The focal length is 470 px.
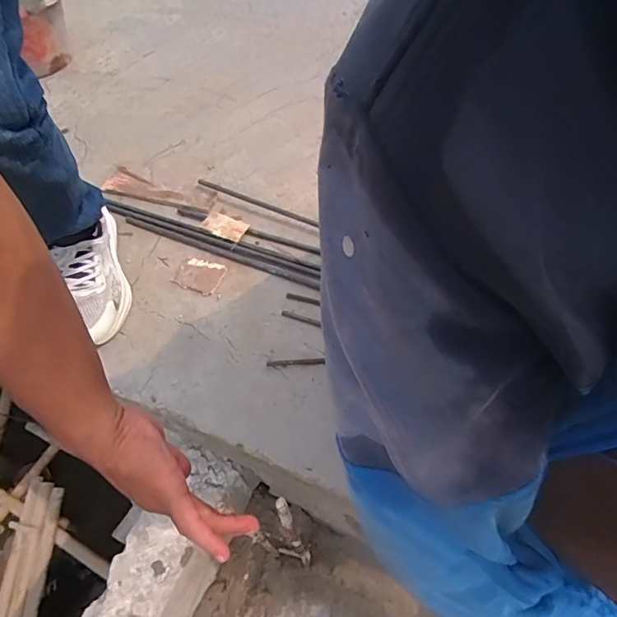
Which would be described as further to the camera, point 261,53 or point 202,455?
point 261,53

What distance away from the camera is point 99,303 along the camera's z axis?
70.1 cm

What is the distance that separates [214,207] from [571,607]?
2.477ft

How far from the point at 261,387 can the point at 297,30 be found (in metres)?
1.009

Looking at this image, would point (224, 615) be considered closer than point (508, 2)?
No

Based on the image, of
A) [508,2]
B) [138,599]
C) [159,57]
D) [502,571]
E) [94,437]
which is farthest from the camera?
[159,57]

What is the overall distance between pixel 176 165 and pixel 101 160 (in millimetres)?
154

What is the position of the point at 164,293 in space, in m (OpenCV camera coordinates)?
(-0.236, -0.025, 0.767)

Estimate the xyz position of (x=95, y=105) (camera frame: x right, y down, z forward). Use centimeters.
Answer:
(-47.6, -45.3, 104.7)

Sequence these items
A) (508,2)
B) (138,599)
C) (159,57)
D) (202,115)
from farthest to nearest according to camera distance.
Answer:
(159,57) > (202,115) > (138,599) > (508,2)

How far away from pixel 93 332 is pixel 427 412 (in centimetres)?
60.9

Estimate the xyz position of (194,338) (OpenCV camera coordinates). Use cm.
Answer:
(-17.3, 4.6, 71.4)

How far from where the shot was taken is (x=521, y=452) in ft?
0.667

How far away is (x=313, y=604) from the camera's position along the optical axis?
0.811m

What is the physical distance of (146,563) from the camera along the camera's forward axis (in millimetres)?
658

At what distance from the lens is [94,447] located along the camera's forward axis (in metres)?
0.322

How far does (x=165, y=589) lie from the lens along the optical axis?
0.639 meters

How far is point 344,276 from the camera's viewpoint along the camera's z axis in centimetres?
18.9

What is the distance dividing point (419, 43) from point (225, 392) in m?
0.572

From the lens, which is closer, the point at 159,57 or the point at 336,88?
the point at 336,88

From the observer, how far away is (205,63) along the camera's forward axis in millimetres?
1135

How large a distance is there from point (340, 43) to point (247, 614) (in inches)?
49.27

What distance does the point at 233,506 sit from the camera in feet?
2.738
